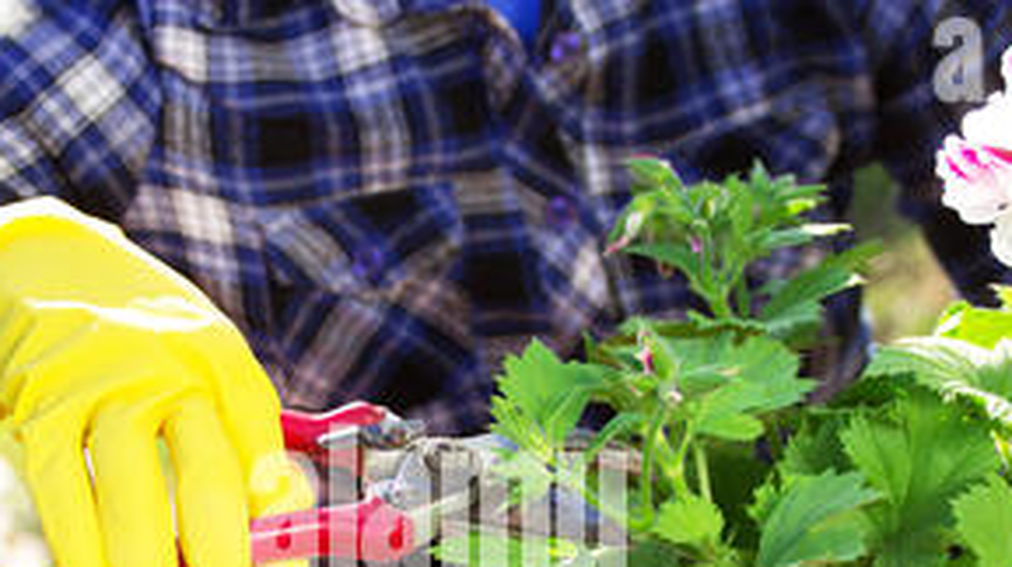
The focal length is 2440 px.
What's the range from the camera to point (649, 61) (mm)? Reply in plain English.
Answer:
Looking through the camera, point (649, 61) is about 1352 mm away.
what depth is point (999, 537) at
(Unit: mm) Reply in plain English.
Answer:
The picture puts point (999, 537) at a depth of 795 mm.
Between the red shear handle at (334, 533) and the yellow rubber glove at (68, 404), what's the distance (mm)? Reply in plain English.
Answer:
The estimated distance from the yellow rubber glove at (68, 404) to the red shear handle at (334, 533) is 126 mm.
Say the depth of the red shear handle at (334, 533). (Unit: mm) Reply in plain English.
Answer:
The z-distance from the camera to the red shear handle at (334, 533) is 937 mm.
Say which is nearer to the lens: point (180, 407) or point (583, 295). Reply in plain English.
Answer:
In this photo, of point (180, 407) and point (583, 295), the one closer to the camera is point (180, 407).
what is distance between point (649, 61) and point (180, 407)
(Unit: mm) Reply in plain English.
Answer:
The distance separating point (649, 61) and point (180, 407) is roughly 477 mm.
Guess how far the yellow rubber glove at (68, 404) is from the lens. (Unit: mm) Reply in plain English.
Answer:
In this image, the depth of the yellow rubber glove at (68, 404) is roughly 976 mm.
